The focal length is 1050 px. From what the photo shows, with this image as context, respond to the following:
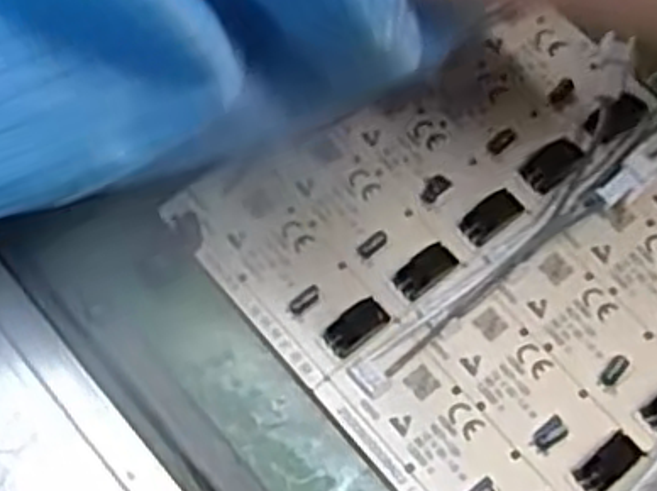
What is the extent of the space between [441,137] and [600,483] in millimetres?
102

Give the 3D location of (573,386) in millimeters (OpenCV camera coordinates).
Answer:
(62, 36, 273)

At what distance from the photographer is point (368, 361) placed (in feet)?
0.89

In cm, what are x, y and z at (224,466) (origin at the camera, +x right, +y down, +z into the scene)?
(-2.5, 5.3, 25.1)

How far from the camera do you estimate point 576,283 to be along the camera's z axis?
0.28 m

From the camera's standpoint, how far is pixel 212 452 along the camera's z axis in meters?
0.25

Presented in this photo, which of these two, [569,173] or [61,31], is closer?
[61,31]

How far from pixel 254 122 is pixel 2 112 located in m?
0.05

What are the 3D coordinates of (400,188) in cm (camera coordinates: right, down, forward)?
(2.0, -1.6, 29.2)

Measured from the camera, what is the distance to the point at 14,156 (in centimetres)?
21.3

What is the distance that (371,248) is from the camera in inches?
11.13

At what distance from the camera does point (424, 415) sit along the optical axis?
0.27m

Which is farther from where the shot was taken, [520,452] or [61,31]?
[520,452]

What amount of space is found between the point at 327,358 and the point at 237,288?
30mm

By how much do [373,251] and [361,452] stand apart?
0.05 m

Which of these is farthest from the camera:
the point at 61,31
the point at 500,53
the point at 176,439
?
the point at 500,53

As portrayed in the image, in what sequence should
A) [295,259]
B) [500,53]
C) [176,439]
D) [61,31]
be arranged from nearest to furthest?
[61,31] → [176,439] → [295,259] → [500,53]

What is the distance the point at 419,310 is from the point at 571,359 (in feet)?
0.13

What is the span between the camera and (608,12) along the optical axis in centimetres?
20.9

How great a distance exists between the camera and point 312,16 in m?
0.19

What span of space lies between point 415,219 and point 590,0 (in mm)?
94

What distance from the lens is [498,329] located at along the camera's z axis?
0.911 ft

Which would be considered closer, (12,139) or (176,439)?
(12,139)
